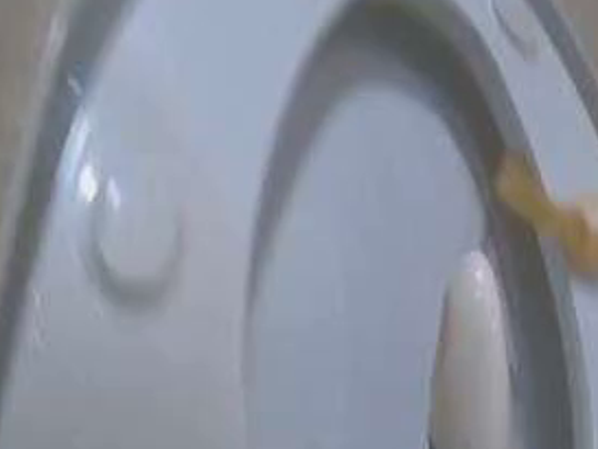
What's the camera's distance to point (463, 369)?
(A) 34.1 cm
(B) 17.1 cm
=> (B) 17.1 cm
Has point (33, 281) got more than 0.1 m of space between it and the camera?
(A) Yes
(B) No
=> (A) Yes
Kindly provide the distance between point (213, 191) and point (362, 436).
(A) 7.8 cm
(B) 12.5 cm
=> (B) 12.5 cm
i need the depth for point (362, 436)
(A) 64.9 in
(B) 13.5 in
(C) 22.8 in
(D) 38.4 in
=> (B) 13.5 in
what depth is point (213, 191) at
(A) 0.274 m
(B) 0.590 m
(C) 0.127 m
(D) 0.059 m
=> (A) 0.274 m
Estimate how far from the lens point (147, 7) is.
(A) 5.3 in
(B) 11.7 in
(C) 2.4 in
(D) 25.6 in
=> (B) 11.7 in
